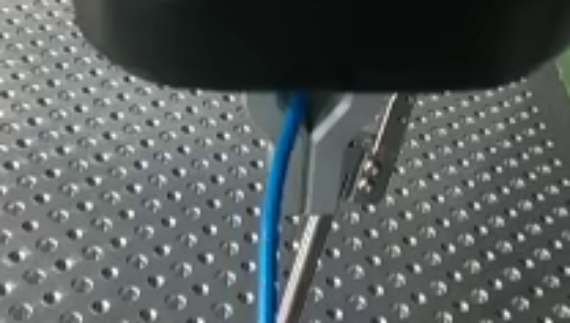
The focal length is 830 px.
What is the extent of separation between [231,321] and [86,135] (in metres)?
0.141

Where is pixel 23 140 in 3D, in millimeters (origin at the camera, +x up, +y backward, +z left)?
(10, -418, 133)

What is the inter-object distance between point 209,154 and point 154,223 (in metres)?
0.066

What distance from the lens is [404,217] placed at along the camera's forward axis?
44.0 centimetres

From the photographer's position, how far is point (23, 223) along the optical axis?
369 millimetres

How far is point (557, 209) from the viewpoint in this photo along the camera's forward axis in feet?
1.560

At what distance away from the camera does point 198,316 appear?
13.70 inches

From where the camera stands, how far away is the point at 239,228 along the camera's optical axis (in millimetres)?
399

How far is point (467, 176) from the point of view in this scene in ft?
1.572

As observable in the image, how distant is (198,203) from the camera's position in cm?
40.7

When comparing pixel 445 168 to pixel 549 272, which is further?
pixel 445 168

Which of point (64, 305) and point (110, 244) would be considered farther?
point (110, 244)

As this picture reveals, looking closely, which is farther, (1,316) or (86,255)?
(86,255)

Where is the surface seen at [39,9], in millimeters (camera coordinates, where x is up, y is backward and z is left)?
(98, -530, 158)

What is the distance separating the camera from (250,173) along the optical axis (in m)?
0.435

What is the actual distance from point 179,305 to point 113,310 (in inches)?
1.15

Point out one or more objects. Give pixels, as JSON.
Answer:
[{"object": "cable", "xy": [272, 321]}]

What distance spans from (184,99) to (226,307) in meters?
0.161
